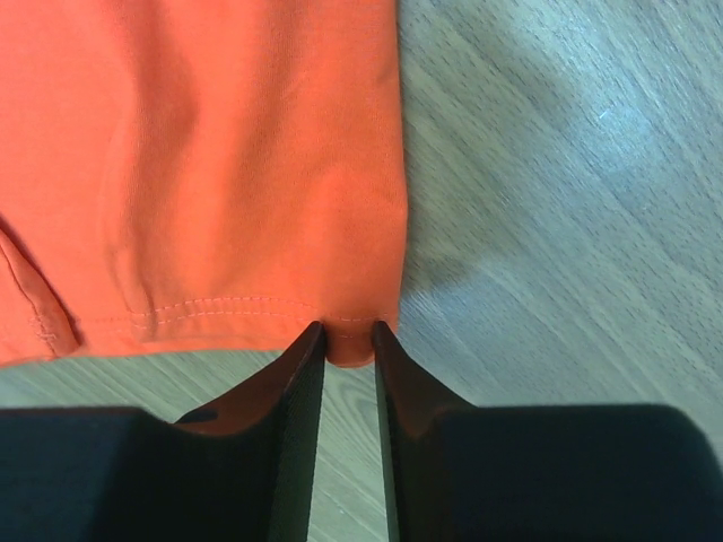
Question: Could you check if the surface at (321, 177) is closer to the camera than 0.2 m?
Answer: yes

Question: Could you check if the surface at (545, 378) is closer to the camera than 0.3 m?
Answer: yes

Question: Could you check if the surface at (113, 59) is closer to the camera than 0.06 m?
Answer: no

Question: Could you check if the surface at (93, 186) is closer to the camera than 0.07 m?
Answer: no

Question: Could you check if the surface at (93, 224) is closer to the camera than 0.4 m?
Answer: yes

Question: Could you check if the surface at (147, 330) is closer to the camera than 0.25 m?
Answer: yes

